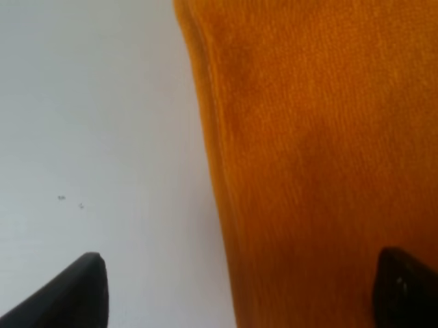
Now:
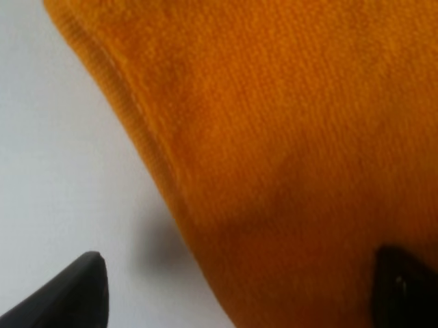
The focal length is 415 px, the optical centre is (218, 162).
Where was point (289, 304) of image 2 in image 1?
out of view
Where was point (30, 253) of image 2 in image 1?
hidden
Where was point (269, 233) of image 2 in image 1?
[300, 302]
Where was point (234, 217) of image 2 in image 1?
[273, 287]
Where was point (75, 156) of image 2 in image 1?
[146, 229]
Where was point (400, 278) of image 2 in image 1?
on the gripper
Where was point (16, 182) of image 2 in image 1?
[96, 247]
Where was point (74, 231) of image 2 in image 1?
[137, 290]
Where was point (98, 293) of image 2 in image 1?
on the gripper
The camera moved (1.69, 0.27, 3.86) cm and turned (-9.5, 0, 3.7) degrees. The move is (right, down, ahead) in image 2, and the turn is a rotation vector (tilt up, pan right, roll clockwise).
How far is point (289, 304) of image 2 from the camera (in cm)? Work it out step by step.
Match in image 1: out of view, so can't triangulate
Estimated depth ≈ 11.6 cm
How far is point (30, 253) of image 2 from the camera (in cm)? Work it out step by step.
Match in image 1: hidden, so can't triangulate
Estimated depth ≈ 14.1 cm
